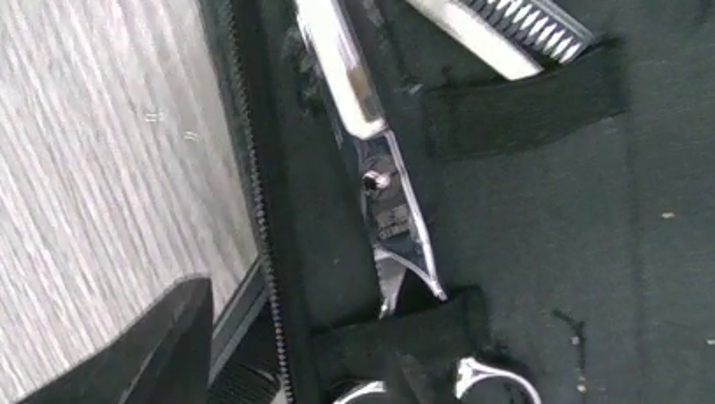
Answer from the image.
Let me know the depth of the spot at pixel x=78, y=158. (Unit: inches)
6.7in
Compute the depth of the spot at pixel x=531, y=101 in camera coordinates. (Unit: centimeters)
16.8cm
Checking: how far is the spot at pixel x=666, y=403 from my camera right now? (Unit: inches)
7.5in
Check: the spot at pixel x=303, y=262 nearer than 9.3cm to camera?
No
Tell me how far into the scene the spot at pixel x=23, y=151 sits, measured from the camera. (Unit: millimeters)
170mm
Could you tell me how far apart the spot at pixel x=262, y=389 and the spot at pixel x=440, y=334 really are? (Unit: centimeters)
4.8cm
